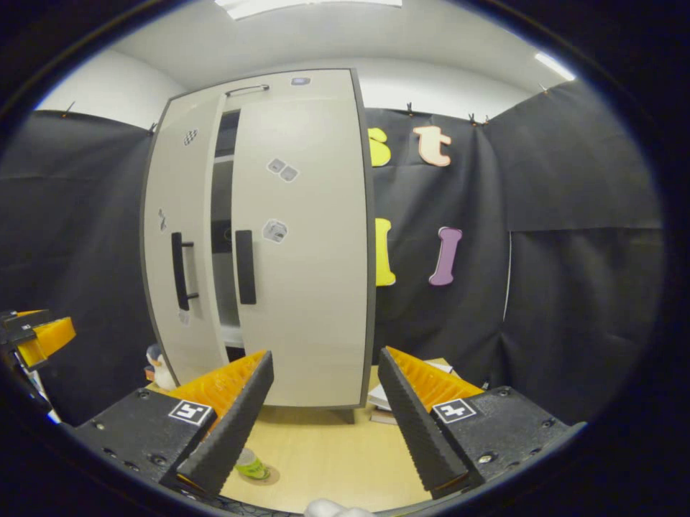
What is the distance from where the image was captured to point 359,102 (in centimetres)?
38.0

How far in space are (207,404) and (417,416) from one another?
9.0 cm

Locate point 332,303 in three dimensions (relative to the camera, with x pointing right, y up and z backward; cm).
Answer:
(-2.2, -9.1, -40.5)

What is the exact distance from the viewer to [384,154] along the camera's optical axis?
924mm

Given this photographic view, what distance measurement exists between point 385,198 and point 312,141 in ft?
1.968

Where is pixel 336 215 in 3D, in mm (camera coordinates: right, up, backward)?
(-15, 84, -393)

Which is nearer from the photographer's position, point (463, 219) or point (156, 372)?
point (156, 372)

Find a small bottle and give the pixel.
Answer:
[251, 467]

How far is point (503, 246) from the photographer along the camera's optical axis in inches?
35.56

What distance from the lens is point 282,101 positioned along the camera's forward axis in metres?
0.365

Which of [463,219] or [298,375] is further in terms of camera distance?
[463,219]

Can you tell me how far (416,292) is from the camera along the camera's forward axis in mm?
968

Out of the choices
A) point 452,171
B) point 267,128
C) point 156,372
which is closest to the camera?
point 267,128

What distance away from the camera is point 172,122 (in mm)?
330

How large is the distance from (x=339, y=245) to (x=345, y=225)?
1.62 inches

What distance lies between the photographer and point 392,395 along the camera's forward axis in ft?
0.343

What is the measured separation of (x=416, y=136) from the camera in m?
0.909

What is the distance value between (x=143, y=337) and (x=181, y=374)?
0.729m
